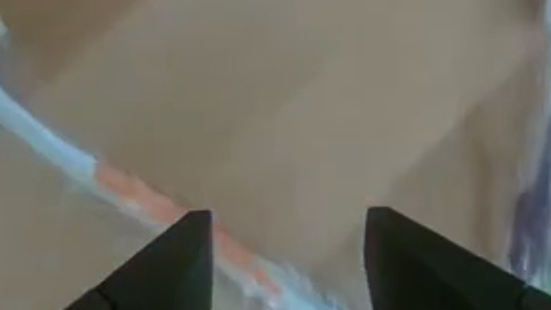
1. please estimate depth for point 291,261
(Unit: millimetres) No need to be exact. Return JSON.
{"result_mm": 185}
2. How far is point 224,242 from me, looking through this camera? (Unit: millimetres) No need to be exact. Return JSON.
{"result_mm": 175}
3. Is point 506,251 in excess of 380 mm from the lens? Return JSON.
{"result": false}
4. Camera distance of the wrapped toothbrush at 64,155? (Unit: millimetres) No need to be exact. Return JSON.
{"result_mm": 148}
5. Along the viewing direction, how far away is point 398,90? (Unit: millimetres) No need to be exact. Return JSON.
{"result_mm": 181}
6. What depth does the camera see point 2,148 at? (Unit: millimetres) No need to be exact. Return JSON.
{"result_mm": 142}
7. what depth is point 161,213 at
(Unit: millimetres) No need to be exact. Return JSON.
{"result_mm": 164}
